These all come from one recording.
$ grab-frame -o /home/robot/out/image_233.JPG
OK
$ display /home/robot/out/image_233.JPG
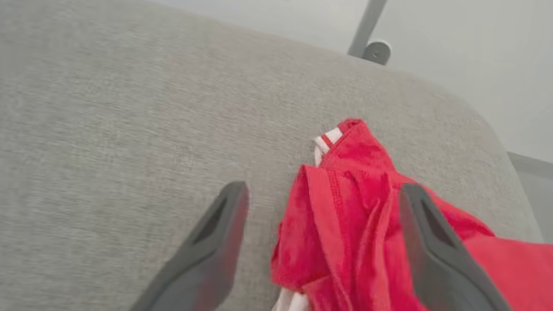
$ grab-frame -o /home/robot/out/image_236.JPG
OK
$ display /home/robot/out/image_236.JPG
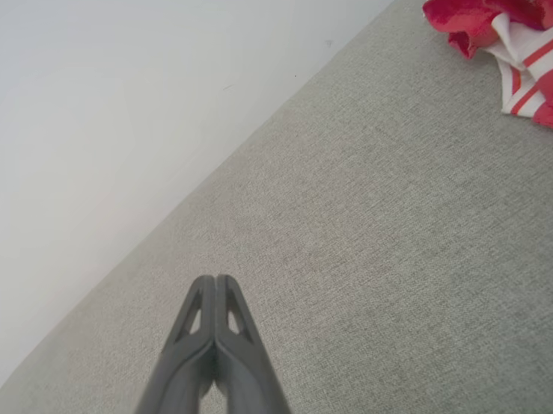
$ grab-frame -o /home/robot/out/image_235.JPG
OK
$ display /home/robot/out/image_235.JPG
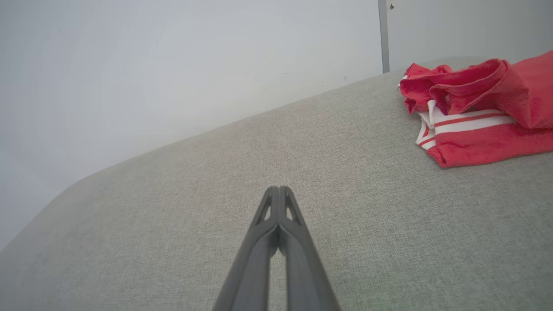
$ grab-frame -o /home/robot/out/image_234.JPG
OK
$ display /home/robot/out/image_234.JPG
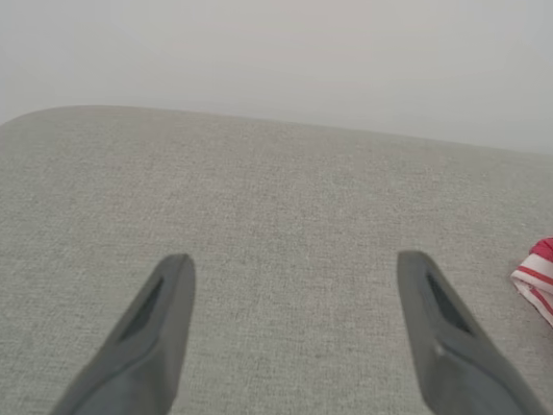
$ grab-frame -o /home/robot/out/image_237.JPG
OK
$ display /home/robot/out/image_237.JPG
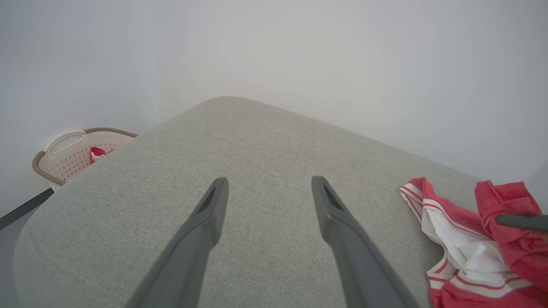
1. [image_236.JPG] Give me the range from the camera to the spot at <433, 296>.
Approx. 173 mm.
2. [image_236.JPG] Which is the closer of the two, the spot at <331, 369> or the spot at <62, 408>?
The spot at <331, 369>.
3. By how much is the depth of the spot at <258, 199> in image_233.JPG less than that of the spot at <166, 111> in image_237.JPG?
632 mm.
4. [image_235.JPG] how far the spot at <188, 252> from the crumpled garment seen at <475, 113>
Approx. 308 mm.
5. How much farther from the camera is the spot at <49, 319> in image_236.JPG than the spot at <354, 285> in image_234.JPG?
431 mm.
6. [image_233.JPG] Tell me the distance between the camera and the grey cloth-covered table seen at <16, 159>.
Approx. 213 mm.
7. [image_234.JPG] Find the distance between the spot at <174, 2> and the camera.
Approx. 605 mm.
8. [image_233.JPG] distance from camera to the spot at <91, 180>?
Approx. 217 mm.
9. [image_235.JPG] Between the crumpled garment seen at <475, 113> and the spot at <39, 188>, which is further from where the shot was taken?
The spot at <39, 188>.
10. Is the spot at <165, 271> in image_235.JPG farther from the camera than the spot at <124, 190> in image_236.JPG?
No.
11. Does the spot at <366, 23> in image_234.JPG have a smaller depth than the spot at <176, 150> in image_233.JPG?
No.
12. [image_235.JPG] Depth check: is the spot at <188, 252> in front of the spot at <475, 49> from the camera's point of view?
Yes.
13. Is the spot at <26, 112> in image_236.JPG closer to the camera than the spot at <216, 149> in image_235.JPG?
No.
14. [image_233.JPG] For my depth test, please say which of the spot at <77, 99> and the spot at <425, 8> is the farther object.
The spot at <425, 8>.
